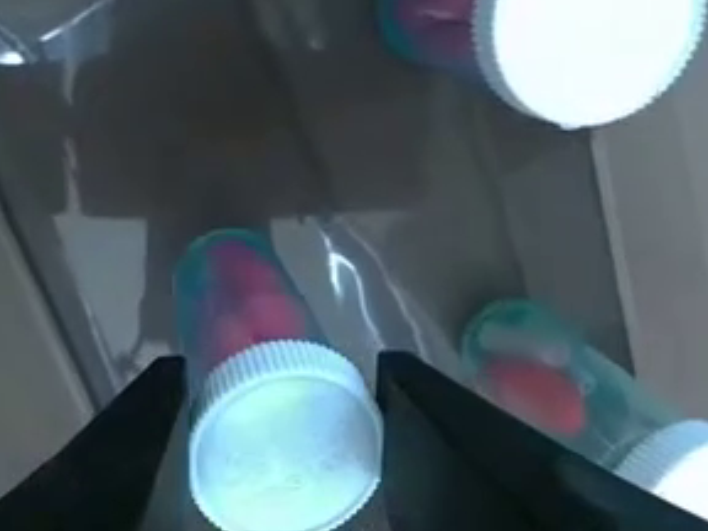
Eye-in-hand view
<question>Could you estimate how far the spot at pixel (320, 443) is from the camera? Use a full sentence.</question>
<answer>Relative to the camera, the spot at pixel (320, 443) sits at a depth of 0.098 metres.</answer>
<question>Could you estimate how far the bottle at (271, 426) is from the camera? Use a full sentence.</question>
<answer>Relative to the camera, the bottle at (271, 426) sits at a depth of 0.096 metres.</answer>
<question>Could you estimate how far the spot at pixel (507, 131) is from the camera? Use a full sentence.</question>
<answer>Relative to the camera, the spot at pixel (507, 131) sits at a depth of 0.176 metres.</answer>
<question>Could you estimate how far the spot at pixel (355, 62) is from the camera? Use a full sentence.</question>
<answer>Relative to the camera, the spot at pixel (355, 62) sits at a depth of 0.164 metres.</answer>
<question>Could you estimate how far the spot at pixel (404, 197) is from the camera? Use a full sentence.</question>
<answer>Relative to the camera, the spot at pixel (404, 197) sits at a depth of 0.176 metres.</answer>
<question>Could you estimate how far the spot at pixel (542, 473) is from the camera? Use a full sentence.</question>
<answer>Relative to the camera, the spot at pixel (542, 473) sits at a depth of 0.075 metres.</answer>
